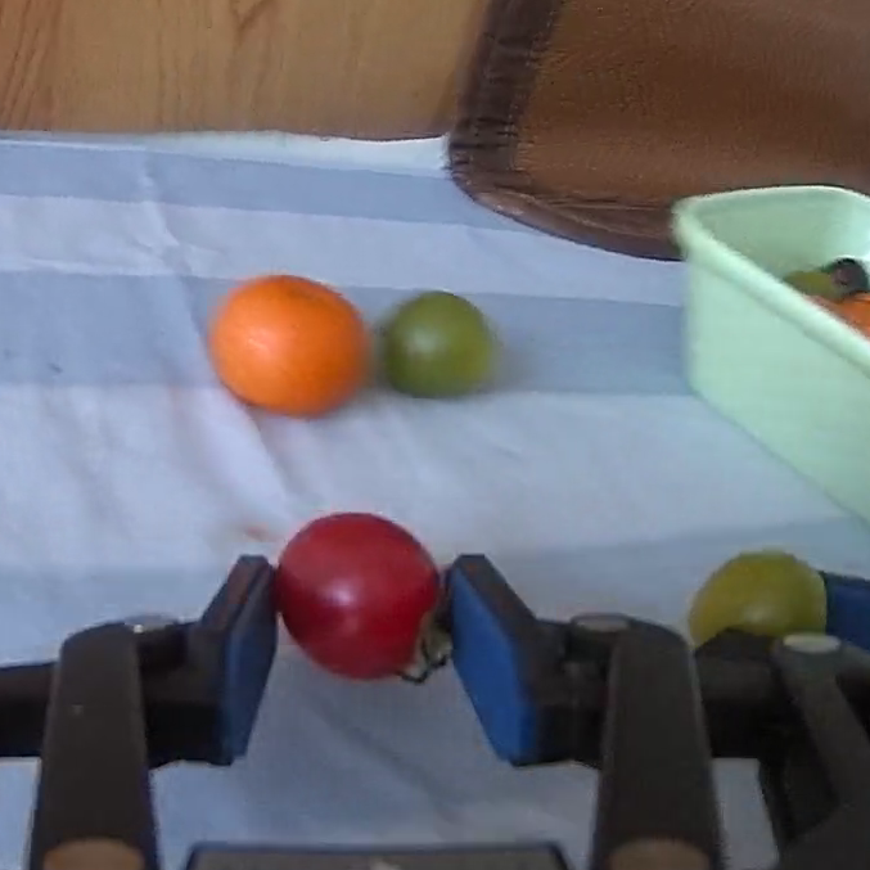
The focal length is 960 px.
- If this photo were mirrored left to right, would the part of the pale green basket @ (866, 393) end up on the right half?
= no
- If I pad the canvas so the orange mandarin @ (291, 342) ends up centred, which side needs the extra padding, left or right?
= left
